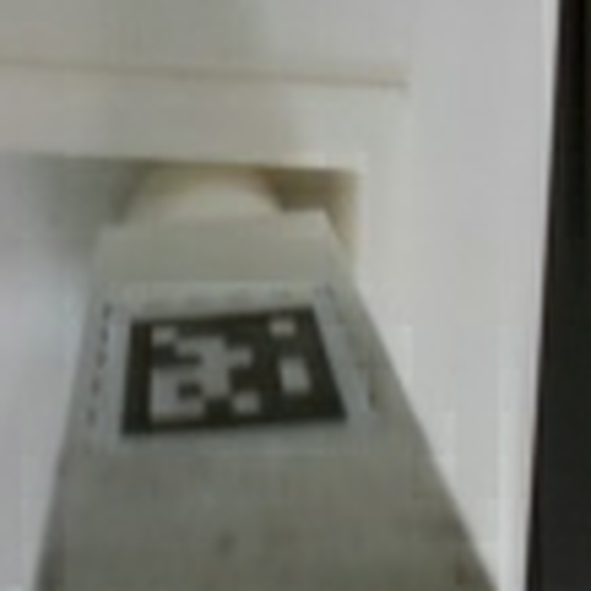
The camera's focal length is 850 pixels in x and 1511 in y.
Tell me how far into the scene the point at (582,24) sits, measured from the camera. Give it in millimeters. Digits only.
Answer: 152
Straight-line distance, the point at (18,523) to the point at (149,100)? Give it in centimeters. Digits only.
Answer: 5.6
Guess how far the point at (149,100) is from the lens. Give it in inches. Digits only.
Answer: 4.5
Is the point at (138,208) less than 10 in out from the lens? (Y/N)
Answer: Y
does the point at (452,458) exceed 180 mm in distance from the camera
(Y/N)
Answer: N
